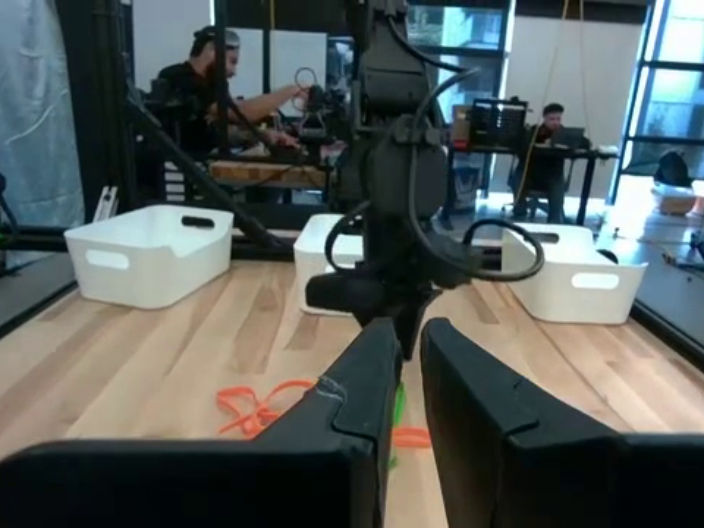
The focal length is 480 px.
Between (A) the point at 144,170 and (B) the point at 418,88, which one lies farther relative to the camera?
(A) the point at 144,170

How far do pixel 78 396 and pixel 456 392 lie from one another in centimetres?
41.5

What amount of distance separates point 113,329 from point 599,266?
0.559 meters

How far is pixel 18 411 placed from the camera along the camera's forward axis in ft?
1.252

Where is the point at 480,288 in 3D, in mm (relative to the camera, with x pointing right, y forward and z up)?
(188, 692, -35)

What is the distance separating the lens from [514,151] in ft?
11.244

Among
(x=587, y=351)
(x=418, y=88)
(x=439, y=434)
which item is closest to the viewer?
(x=439, y=434)

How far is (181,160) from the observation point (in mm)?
754

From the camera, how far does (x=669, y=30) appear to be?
3688 millimetres

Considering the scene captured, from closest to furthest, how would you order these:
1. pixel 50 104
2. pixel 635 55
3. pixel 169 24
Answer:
pixel 50 104 → pixel 169 24 → pixel 635 55

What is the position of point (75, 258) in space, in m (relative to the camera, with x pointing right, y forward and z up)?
(-0.327, 0.577, 0.006)

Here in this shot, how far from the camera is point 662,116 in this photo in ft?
12.693

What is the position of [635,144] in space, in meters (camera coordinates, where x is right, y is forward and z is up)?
(2.408, 3.935, 1.014)

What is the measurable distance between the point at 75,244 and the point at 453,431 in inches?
23.52

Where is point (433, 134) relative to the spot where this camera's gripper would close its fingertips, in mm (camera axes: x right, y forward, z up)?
(45, 239, 113)

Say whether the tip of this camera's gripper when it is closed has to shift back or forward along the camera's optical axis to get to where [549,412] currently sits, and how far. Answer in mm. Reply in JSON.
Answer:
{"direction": "back", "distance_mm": 45}

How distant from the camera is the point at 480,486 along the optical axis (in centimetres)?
6.9

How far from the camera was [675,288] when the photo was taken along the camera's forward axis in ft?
9.459

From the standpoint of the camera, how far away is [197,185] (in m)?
0.763

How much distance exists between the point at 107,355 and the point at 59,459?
1.619 feet

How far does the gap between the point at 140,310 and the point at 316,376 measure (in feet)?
0.844

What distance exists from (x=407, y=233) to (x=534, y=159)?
3.461 m

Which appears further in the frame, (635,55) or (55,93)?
(635,55)

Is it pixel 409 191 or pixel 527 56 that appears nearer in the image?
pixel 409 191

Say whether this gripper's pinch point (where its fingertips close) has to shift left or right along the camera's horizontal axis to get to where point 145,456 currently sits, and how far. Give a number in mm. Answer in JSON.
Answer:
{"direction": "left", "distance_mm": 30}

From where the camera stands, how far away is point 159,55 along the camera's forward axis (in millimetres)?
3474

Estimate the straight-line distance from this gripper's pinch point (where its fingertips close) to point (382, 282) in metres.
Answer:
0.267
